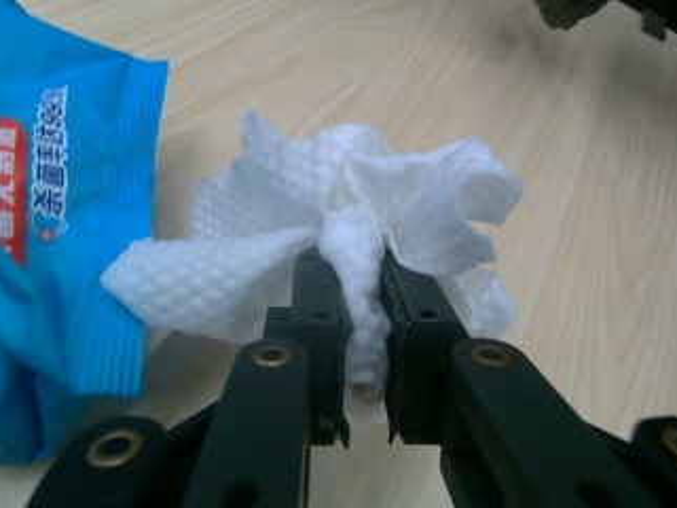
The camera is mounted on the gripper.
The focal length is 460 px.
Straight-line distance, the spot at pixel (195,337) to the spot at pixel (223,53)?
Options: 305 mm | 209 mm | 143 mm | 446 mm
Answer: 143 mm
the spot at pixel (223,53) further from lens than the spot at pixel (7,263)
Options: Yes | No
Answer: Yes
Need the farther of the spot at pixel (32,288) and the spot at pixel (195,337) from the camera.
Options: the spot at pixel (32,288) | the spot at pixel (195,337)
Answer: the spot at pixel (195,337)
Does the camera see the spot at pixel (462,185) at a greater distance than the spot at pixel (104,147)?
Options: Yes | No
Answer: No
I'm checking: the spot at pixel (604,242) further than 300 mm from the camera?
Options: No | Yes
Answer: No
